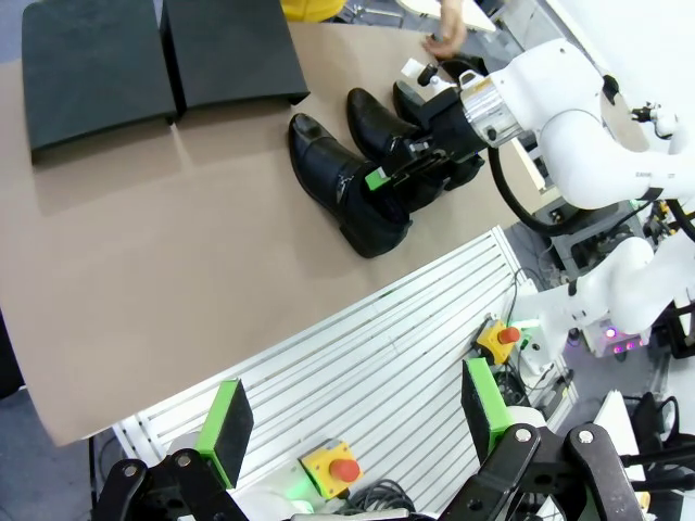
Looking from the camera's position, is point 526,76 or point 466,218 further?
point 466,218

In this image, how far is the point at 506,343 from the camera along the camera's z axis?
2.724 ft

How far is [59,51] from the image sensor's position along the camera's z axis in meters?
0.37

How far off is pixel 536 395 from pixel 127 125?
106.9 cm

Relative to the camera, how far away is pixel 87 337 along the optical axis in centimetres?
39.7

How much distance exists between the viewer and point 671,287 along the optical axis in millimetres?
560

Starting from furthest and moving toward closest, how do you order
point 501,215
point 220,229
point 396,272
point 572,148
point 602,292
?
1. point 501,215
2. point 602,292
3. point 396,272
4. point 220,229
5. point 572,148

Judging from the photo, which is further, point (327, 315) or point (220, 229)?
point (327, 315)

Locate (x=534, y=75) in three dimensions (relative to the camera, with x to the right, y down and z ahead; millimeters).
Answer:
(219, -227, 394)

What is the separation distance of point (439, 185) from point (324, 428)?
0.47 metres

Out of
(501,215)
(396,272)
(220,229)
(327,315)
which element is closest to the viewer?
(220,229)

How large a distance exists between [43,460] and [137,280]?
1.10m

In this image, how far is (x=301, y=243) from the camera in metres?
0.59

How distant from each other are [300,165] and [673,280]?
70.4 centimetres

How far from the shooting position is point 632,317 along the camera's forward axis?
64.5 centimetres

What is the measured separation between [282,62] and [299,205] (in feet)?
0.80

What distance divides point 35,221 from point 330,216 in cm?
44.6

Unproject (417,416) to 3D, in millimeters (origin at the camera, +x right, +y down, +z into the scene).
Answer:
(137, 302, 753)

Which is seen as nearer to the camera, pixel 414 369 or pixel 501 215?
pixel 414 369

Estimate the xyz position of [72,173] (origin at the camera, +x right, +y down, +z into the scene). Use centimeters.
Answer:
(-38.1, -12.9, 43.7)

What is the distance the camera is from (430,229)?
0.74 m

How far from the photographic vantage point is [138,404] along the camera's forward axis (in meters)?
0.40

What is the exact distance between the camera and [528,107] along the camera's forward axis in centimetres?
41.8
